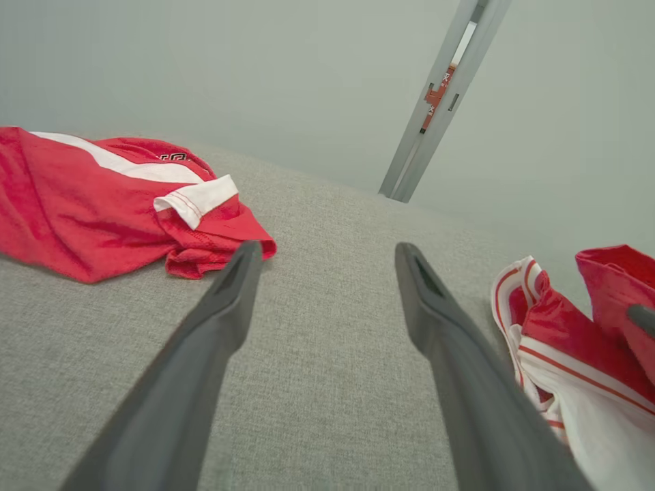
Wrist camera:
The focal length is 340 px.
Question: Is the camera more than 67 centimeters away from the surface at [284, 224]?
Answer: No

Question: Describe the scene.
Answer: Two dark gripper fingers reach over a grey, fabric-like surface. Crumpled red and white cloth lies to the left, and more red and white cloth is at the right edge. Behind the surface are pale grey panels and a slanted metallic strip.

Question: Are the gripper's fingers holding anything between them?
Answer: No, nothing is between them.

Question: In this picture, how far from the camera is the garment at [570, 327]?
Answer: I'd estimate 25 centimeters.

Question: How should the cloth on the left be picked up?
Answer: Pinch a raised fold and lift gently.

